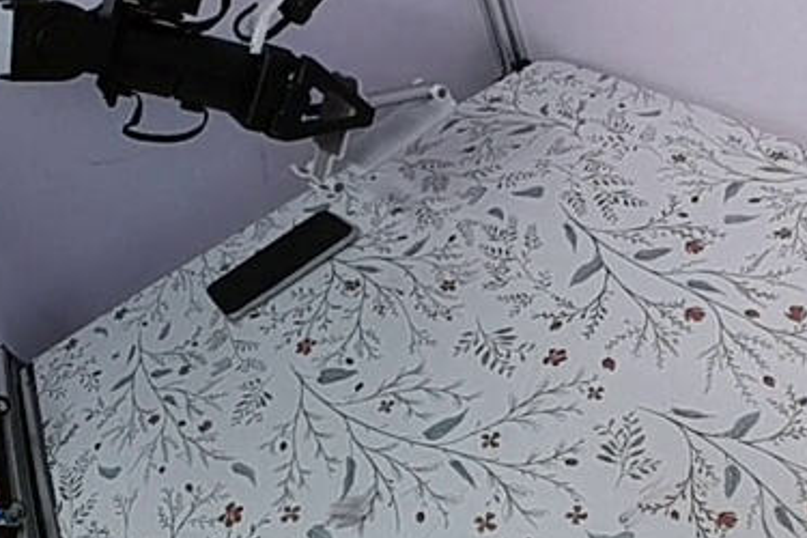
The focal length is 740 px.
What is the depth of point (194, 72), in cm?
52.1
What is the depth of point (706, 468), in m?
0.377
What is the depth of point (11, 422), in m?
0.682
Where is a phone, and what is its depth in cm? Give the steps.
Location: (295, 252)
Endpoints: (217, 307), (345, 219)
Apparent size = sqrt((345 - 217)^2 + (307 - 219)^2) = 155 px
Actual size: about 14.9 cm
Distance from the camera = focal length * actual size / apparent size = 740 * 14.9 / 155 = 71.1 cm
